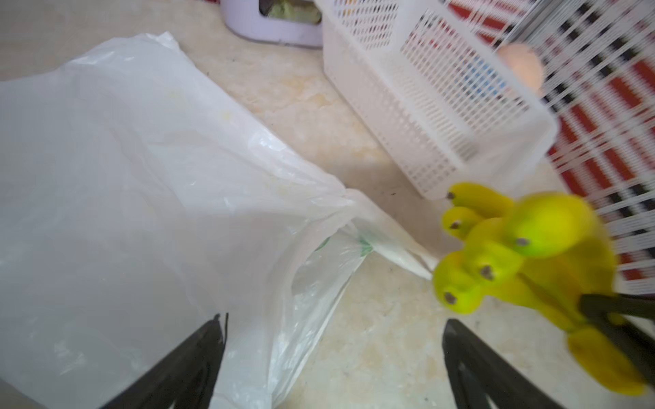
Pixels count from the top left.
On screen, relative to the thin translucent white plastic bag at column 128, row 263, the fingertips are lower.
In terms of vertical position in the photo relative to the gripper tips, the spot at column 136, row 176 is further up.
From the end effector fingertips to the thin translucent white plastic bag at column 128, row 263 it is 8.9 inches.
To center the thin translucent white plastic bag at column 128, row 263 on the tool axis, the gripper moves 7.5 inches to the left and 2.3 inches down.
